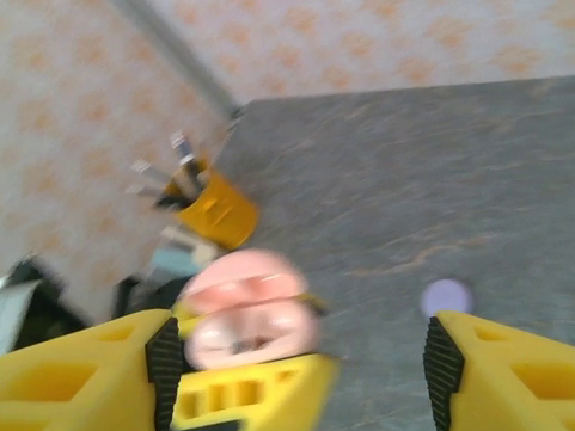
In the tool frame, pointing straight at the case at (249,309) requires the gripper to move down.
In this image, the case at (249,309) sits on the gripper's left.
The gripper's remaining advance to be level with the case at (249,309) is 7.1 cm.
